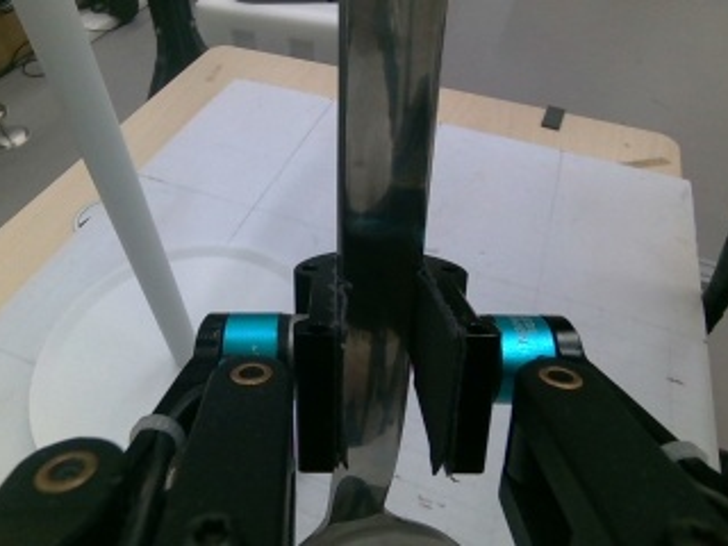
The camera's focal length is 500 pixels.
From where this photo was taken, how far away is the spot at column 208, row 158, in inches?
19 in

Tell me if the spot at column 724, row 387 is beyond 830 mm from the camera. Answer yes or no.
Yes

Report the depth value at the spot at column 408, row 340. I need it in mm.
97 mm

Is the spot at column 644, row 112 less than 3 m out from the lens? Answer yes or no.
Yes

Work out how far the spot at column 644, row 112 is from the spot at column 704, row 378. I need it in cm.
174 cm

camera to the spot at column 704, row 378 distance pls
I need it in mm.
363 mm

